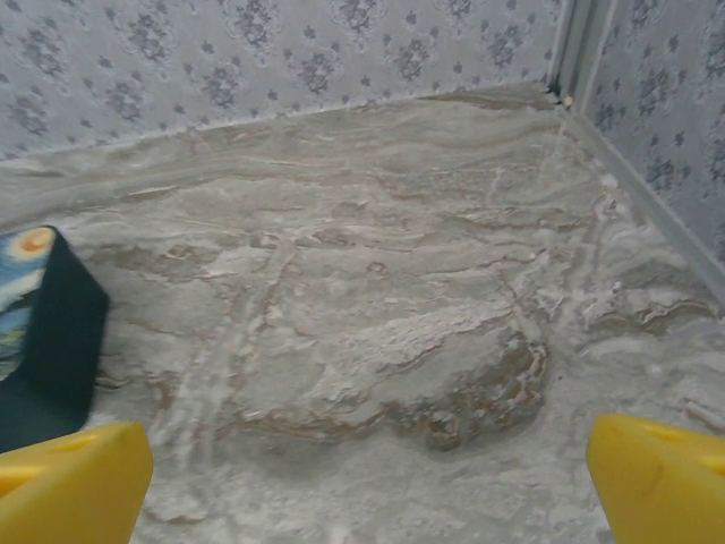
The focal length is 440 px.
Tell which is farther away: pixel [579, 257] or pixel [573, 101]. Pixel [573, 101]
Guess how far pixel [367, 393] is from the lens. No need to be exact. 0.28 m
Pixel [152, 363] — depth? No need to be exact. 0.31 m
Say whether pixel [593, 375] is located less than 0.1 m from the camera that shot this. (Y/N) N
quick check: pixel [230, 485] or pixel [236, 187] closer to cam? Pixel [230, 485]
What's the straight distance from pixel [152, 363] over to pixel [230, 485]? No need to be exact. 0.11 m
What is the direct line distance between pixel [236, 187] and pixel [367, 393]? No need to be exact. 0.26 m
